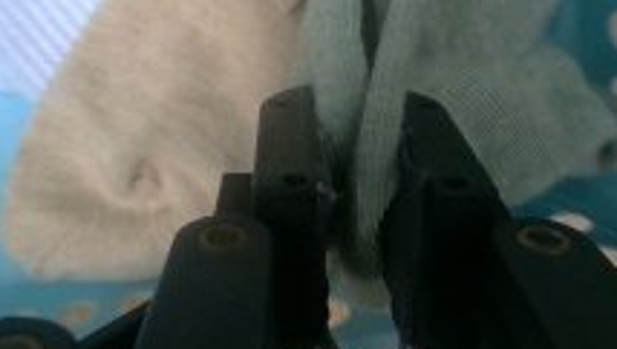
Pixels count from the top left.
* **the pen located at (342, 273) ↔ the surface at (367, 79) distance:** No pen in view.
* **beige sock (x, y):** (165, 99)
